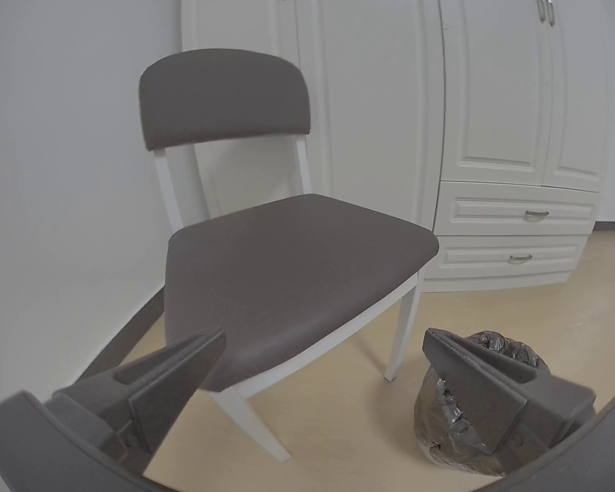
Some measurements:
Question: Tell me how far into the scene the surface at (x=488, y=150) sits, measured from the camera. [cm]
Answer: 48.1 cm

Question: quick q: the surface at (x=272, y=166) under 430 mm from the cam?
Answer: no

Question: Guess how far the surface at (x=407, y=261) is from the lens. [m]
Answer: 0.262 m

